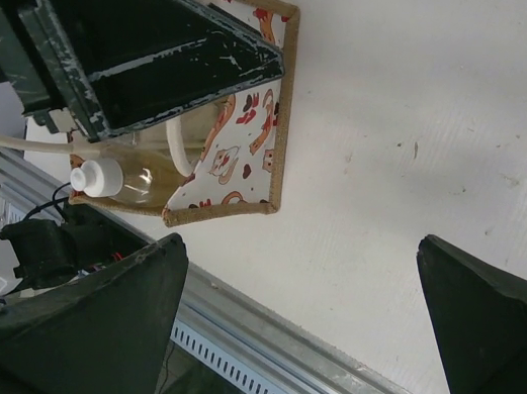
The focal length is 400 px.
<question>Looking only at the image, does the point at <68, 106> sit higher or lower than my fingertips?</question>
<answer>Higher.</answer>
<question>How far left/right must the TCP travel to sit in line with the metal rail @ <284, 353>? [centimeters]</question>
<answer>2.4 cm to the left.</answer>
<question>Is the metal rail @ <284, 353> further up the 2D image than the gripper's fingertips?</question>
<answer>No.</answer>
